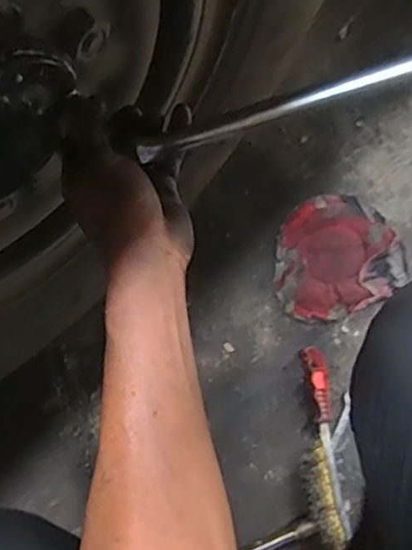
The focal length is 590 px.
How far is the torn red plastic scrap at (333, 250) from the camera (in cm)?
80.7
